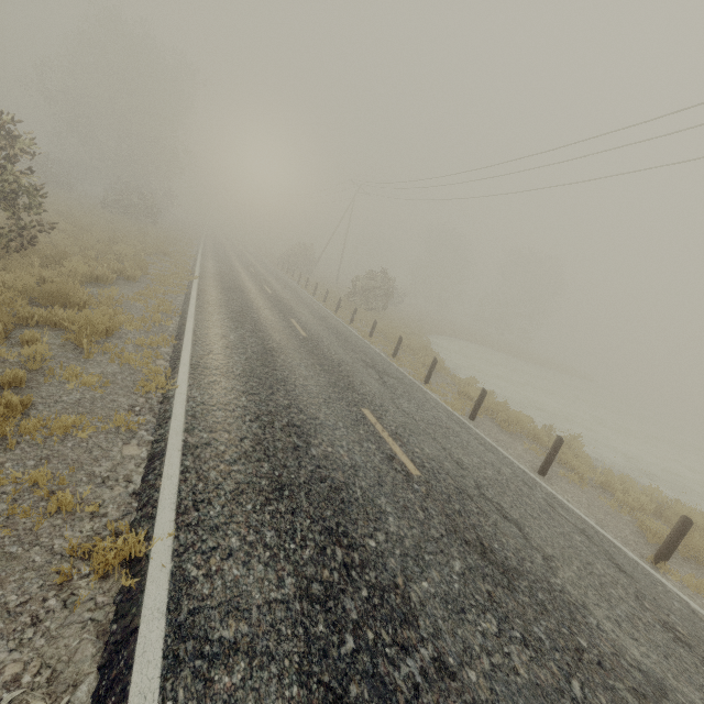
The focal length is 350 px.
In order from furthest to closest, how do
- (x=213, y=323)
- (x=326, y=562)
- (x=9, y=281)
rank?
(x=213, y=323)
(x=9, y=281)
(x=326, y=562)

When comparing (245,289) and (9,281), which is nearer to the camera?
(9,281)

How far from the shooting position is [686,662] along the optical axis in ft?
13.0

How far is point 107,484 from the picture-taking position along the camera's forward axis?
3.80m

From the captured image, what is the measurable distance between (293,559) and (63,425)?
3257mm

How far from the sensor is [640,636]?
4062 mm

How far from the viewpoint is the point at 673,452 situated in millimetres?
19969

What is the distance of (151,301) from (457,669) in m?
11.2

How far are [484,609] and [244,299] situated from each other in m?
13.3

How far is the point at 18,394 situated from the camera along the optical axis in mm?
4676

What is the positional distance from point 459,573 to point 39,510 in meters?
4.30

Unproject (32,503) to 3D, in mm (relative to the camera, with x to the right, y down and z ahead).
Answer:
(-3007, 1423, 3312)

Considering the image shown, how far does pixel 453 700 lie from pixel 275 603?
1555 millimetres

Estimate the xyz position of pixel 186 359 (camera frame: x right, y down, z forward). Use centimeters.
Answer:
(-340, 15, 722)

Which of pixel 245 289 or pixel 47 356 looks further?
pixel 245 289

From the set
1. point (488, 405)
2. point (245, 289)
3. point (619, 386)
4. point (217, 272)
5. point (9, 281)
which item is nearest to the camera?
point (9, 281)

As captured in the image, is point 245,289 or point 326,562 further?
point 245,289

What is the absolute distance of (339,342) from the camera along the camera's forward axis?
13.1m

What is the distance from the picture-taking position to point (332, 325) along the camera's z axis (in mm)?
16359

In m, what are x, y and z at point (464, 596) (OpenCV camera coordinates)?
(1.18, 2.57, 3.69)

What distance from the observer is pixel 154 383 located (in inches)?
233
